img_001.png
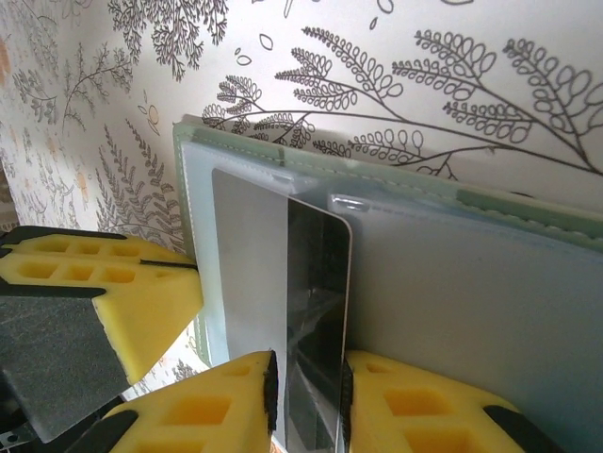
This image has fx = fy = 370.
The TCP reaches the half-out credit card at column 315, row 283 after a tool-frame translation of 2mm to the right, 23mm up and 4mm forward.
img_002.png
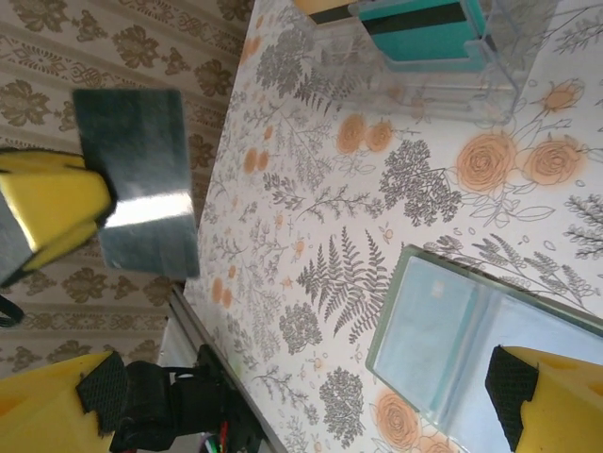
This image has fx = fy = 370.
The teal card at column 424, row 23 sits 222mm from the gripper's fingertips.
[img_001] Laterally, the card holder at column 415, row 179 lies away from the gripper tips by 21mm to the right.
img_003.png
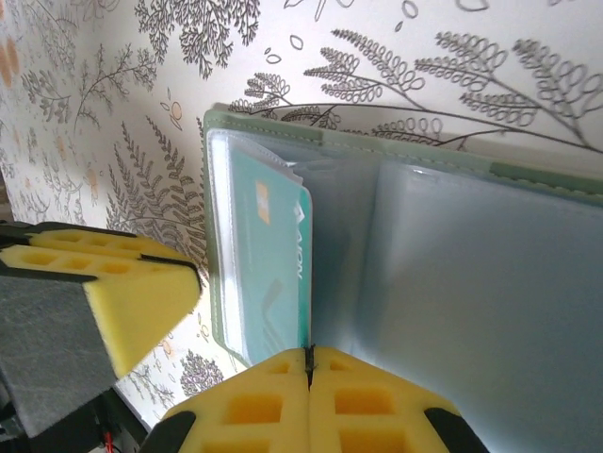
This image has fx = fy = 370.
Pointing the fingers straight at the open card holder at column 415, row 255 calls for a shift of 26mm to the right and 27mm up.
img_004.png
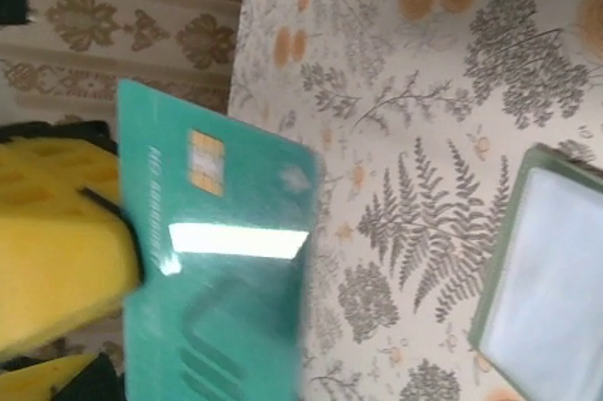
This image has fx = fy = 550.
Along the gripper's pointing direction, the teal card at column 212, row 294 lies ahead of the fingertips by 19mm.
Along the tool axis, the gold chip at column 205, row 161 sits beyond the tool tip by 23mm.
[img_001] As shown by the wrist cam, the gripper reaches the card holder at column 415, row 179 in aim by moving up.
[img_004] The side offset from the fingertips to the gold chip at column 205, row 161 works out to 34mm to the left.
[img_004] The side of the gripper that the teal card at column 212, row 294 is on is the left.
